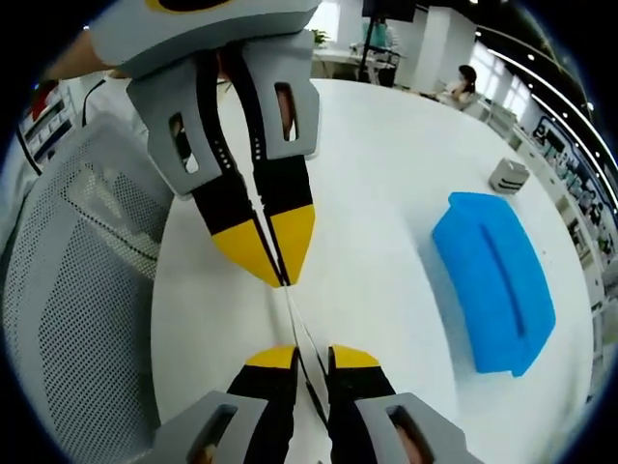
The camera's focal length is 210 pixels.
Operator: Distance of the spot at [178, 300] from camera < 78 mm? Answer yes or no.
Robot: no
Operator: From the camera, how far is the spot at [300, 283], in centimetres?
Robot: 15.2 cm
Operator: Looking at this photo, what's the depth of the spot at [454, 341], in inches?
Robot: 5.1 in
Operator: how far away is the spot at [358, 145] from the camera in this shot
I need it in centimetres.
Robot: 25.8 cm
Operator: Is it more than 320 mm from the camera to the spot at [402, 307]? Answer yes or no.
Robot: no
